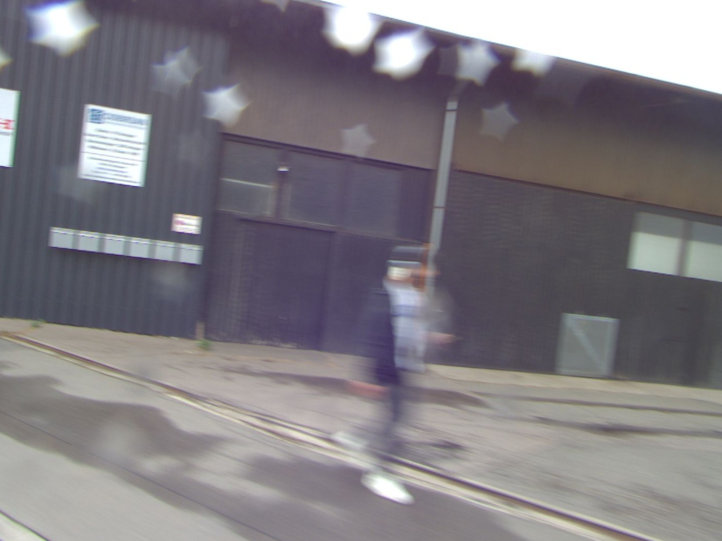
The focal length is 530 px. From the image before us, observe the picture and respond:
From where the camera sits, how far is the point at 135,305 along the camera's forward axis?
9.09 metres

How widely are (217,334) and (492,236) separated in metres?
5.75

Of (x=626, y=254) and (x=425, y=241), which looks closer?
(x=425, y=241)

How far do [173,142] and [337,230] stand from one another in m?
3.32

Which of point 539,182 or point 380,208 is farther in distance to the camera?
point 539,182

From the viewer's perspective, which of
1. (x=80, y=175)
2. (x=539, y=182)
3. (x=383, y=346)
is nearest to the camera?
(x=383, y=346)

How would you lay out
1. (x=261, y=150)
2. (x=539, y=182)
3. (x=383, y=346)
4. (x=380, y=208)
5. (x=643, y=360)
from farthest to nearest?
(x=643, y=360)
(x=539, y=182)
(x=380, y=208)
(x=261, y=150)
(x=383, y=346)

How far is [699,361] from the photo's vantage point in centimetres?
1251

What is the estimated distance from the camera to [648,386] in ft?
38.7

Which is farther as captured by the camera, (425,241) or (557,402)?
(425,241)

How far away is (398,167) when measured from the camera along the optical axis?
10.5m

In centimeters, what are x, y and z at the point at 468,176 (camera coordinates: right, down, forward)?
(212, -180, 1077)

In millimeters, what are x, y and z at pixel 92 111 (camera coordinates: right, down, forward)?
(-4551, -2583, 8797)

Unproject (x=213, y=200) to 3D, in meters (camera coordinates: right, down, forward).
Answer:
(-2.70, -1.22, 9.57)

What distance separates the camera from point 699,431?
28.3ft

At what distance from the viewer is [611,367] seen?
1191 centimetres

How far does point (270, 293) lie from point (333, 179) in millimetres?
2428

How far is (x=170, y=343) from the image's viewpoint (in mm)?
9010

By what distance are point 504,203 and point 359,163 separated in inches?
121

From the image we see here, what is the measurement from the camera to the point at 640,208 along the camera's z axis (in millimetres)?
11902

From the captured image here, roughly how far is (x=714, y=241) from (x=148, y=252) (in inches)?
483

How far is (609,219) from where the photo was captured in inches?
459

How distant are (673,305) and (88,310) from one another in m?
12.1
